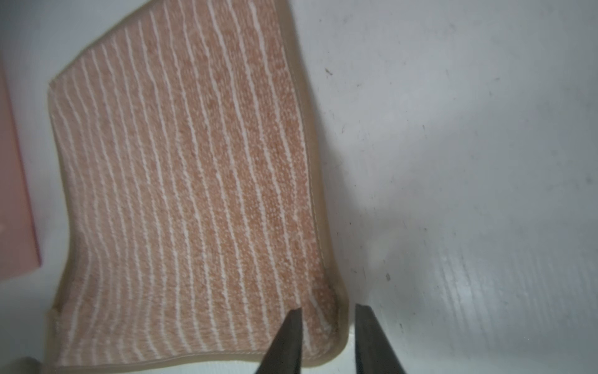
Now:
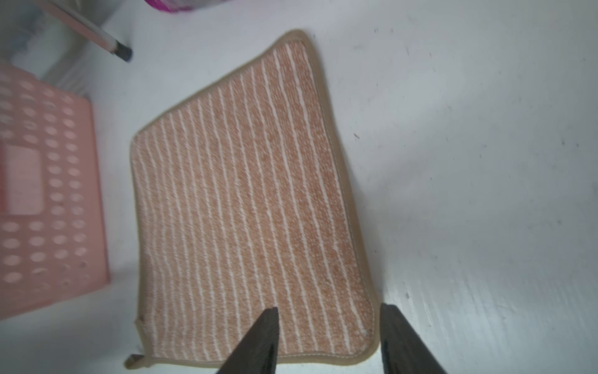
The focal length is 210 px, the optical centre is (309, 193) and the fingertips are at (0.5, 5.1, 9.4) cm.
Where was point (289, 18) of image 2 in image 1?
out of view
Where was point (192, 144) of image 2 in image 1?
[122, 90]
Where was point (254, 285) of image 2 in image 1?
[201, 266]
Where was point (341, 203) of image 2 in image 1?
[304, 159]
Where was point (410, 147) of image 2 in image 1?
[397, 84]
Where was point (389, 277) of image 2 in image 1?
[365, 255]
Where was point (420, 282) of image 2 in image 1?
[404, 260]
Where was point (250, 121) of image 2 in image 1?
[191, 55]
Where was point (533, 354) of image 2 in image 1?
[540, 346]
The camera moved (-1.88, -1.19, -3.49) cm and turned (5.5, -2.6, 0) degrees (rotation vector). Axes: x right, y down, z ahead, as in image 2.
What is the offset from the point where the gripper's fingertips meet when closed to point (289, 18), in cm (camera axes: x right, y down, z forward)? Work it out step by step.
Same point in image 1: out of view, so can't triangulate
Estimated depth ~ 17.4 cm
Right of the camera ~ -1.7 cm
Down from the camera ~ -13.5 cm
Offset = (right, down, depth) - fingertips = (-1.7, -13.5, 17.4) - (0.5, 5.1, 9.4) = (-2.2, -18.6, 8.0) cm
Is that point where the fingertips would close? no
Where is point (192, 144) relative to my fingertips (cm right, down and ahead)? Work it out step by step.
Same point in image 1: (122, 90)
Lens distortion: small
Without the rotation = (122, 90) rotated by (-5.5, 2.6, 0) degrees = (145, 117)
Disparity in x = 145 - 192 = -47 px
Pixels from centre = 145 - 309 = -164 px
Depth = (focal length * move right - pixels from centre * move ahead) / disparity = (210 * (-1.88) - (-164) * (-3.49)) / (-47) = (-394.8 - 572.36) / (-47) = -967.16 / (-47) = 20.6 cm
Right of the camera ~ -11.6 cm
Down from the camera ~ -4.5 cm
Offset = (right, down, depth) - fingertips = (-11.6, -4.5, 20.6) - (0.5, 5.1, 9.4) = (-12.1, -9.6, 11.2) cm
Is that point where the fingertips would close? no
